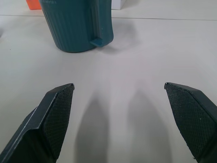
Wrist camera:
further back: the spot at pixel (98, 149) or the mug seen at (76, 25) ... mug seen at (76, 25)
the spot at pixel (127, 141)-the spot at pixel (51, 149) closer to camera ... spot at pixel (51, 149)
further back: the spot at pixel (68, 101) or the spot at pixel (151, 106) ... spot at pixel (151, 106)
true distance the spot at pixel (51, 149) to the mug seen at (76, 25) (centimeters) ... 15
